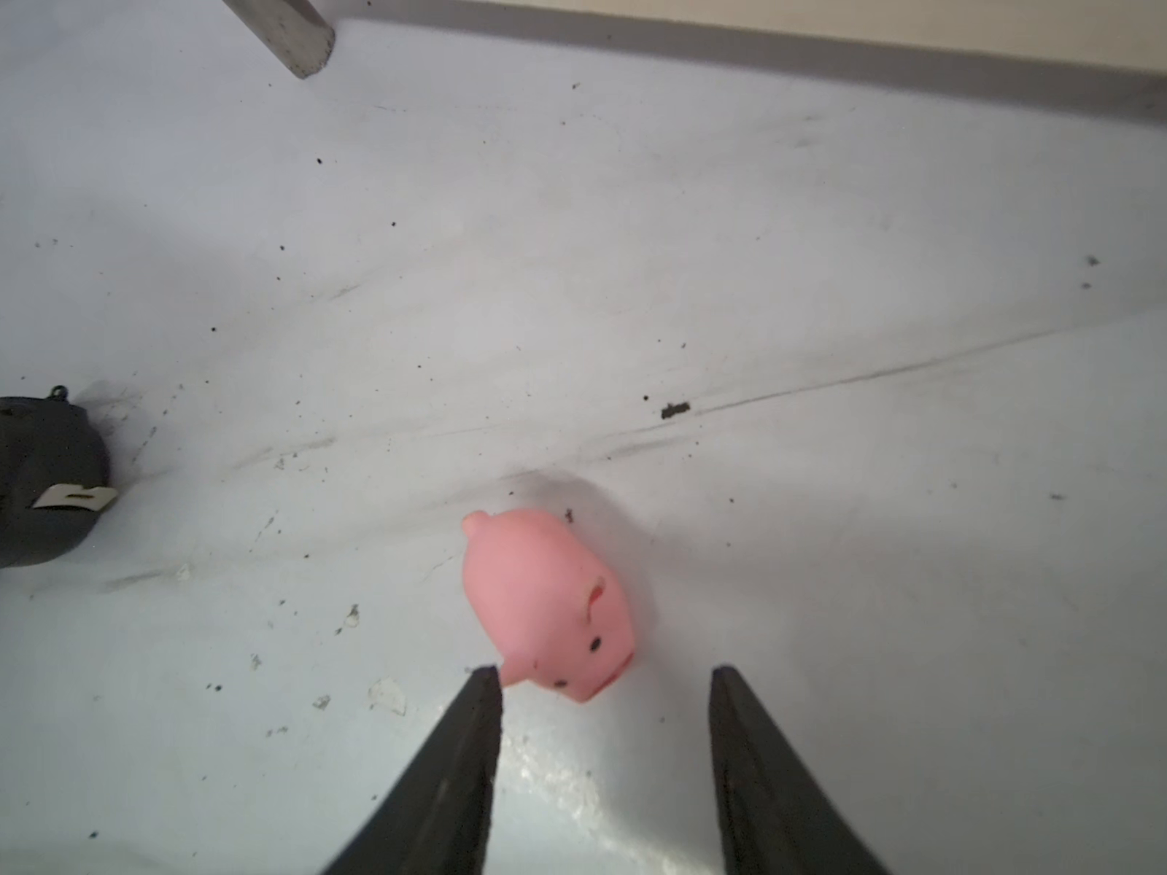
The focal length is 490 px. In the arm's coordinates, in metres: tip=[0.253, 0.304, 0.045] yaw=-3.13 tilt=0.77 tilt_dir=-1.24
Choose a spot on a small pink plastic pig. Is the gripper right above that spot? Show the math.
Small pink plastic pig: at (547, 596)
Spot straight below the gripper: (624, 665)
Gap right in the picture ≈ -0.014 m
Gap up in the picture ≈ 0.015 m
Picture right, in the arm's axes = (cos(yaw), sin(yaw)) = (cos(-3.13), sin(-3.13)) = (-1.000, -0.012)
Picture up, in the arm's axes = (-sin(yaw), cos(yaw)) = (0.012, -1.000)
Move = gap right · picture right + gap up · picture up = -0.014 · (-1.000, -0.012) + 0.015 · (0.012, -1.000) = (0.014, -0.015) m
New position = tip + move = (0.253, 0.304) + (0.014, -0.015) = (0.267, 0.289) m
Length of the move = √(0.014² + (-0.015)²) = 0.021 m
Lined up (within 0.02 m)? 0.021 ≥ 0.02, so no
